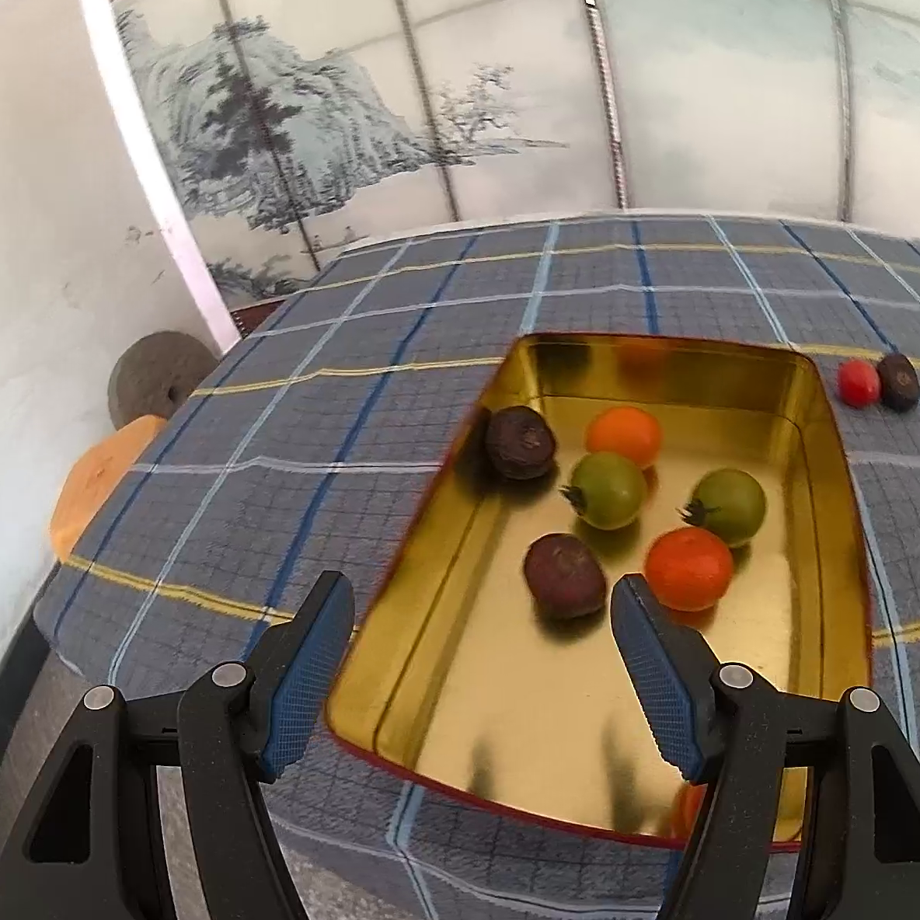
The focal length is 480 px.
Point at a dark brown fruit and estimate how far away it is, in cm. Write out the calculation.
Pixel: (566, 581)
Opposite edges: (530, 592), (597, 561)
Apparent size = sqrt((597 - 530)**2 + (592 - 561)**2) = 74 px
Actual size ~ 3.0 cm
Distance = focal length * actual size / apparent size = 480 * 3.0 / 74 = 19.5 cm
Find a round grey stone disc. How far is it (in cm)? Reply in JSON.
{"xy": [165, 367], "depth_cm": 134.5}
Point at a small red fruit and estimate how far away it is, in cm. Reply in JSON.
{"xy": [855, 378], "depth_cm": 23.0}
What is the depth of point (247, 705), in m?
0.067
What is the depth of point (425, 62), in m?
0.854
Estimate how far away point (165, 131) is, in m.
1.050
